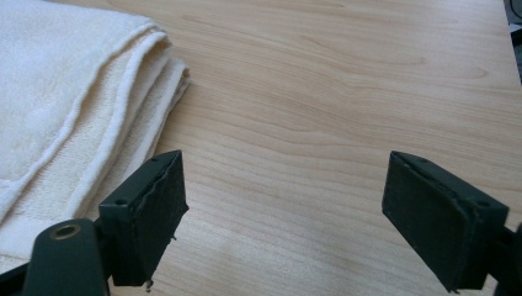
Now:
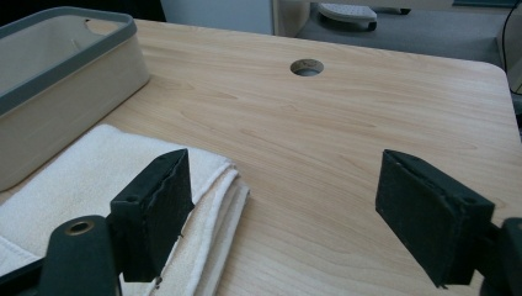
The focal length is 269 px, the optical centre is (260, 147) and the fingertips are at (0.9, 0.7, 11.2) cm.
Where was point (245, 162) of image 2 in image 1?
[188, 48]
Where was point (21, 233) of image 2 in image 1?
out of view
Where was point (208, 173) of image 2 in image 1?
[123, 32]
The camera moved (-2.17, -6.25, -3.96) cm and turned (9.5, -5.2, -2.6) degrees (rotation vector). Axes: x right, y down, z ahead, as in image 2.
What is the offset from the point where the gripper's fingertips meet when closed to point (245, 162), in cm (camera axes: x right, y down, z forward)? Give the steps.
Match in image 1: (188, 48)
Lens distortion: small
With the camera's turn undone = (188, 48) rotated by (-9.5, 5.2, 2.6) degrees = (220, 95)
Parallax in y = 95 − 162 = -67 px
Pixels from centre = 95 − 147 = -52 px
Depth = (focal length × move down − pixels from centre × move ahead) / parallax = (269 × (-6.25) − (-52) × (-3.96)) / (-67) = (-1681.25 − 205.92) / (-67) = -1887.17 / (-67) = 28.2 cm
Right of the camera = (x − centre x) × depth / focal length = (245 − 260) × 28.2 / 269 = -1.6 cm
Down from the camera = (y − centre y) × depth / focal length = (162 − 147) × 28.2 / 269 = 1.6 cm
Offset = (right, down, depth) − fingertips = (-1.6, 1.6, 28.2) − (0.9, 0.7, 11.2) = (-2.5, 0.9, 17.0) cm
Between the fingers? no
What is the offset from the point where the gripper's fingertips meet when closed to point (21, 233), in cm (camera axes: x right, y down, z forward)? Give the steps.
Match in image 1: out of view, so can't triangulate
Depth ≈ 18.3 cm
Right of the camera = (x − centre x) × depth / focal length = (21 − 260) × 18.3 / 269 = -16.3 cm
Down from the camera = (y − centre y) × depth / focal length = (233 − 147) × 18.3 / 269 = 5.9 cm
Offset = (right, down, depth) − fingertips = (-16.3, 5.9, 18.3) − (0.9, 0.7, 11.2) = (-17.2, 5.2, 7.1) cm
Between the fingers? no
